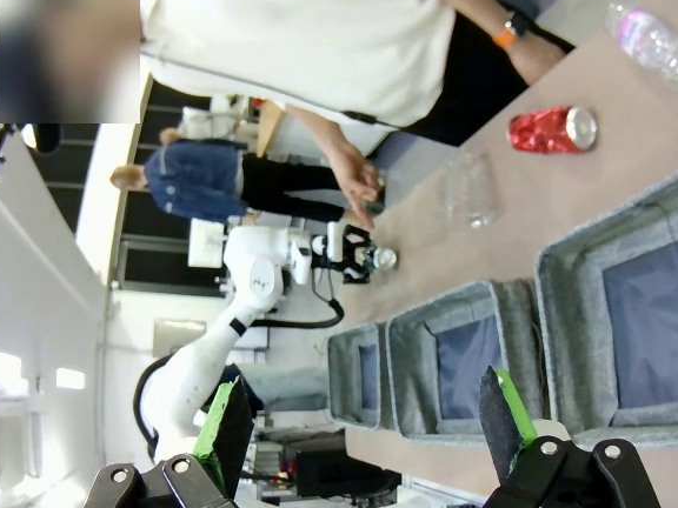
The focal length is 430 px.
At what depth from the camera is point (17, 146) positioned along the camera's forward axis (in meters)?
2.30

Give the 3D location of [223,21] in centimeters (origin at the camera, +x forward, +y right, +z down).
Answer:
(58.6, -17.8, -36.2)

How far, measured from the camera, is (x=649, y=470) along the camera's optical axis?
0.33 meters

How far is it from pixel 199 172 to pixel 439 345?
72.23 inches

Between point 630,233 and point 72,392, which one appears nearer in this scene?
point 630,233

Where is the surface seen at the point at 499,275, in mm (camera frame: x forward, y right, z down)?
(622, 243, 31)

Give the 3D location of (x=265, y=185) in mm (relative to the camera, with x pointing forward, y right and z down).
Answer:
(2412, -417, -393)

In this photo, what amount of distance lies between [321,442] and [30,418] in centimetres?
221.6

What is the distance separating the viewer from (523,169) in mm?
585

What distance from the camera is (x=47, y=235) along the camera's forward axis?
3.03 metres

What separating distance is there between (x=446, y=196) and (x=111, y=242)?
18.142ft

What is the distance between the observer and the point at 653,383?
0.34 m

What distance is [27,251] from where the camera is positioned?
2.64m

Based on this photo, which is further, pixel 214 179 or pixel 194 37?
pixel 214 179

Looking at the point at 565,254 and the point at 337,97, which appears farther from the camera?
the point at 337,97

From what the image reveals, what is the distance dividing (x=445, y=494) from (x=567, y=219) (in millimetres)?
714

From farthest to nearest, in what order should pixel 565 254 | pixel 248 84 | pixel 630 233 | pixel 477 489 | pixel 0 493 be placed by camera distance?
pixel 0 493 > pixel 248 84 > pixel 477 489 > pixel 565 254 > pixel 630 233

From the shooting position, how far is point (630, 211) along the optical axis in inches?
13.38

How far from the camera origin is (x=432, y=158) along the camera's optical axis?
2.54m

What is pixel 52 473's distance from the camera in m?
2.65

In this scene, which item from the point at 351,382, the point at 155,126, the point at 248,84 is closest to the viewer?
the point at 248,84

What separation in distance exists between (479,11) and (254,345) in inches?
220.71

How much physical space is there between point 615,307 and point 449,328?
33.7cm
